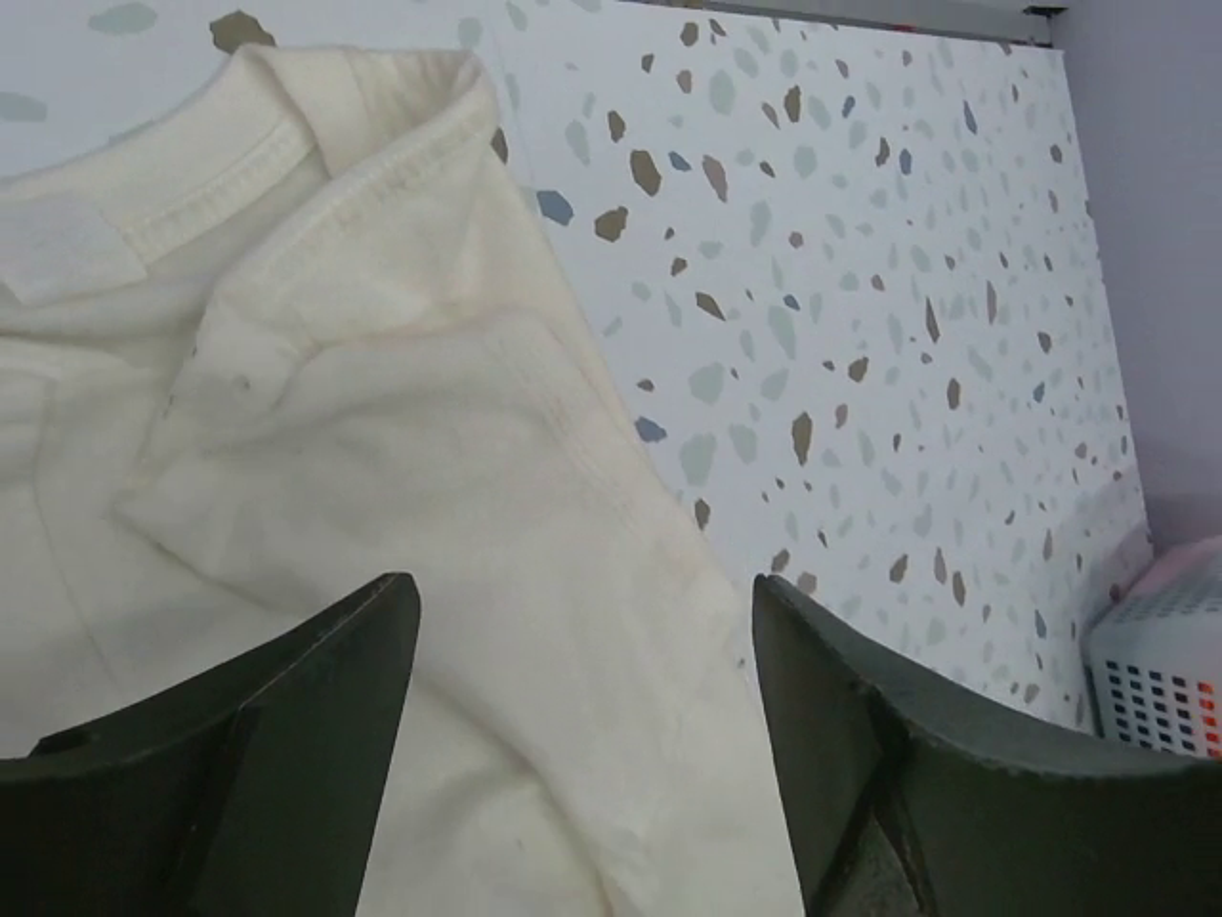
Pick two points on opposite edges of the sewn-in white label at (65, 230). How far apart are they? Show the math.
Real size ~ 2.5 cm
Edge pixels: (60, 195), (76, 295)
Apparent size = sqrt((76 - 60)**2 + (295 - 195)**2) = 101 px
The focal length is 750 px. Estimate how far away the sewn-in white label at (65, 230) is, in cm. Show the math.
Depth = focal length * real size / apparent size = 750 * 2.5 / 101 = 18.6 cm
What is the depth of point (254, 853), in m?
0.081
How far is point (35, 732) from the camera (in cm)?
17.5
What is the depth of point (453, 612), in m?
0.240
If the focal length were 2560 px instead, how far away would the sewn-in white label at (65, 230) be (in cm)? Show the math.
Depth = focal length * real size / apparent size = 2560 * 2.5 / 101 = 63.4 cm
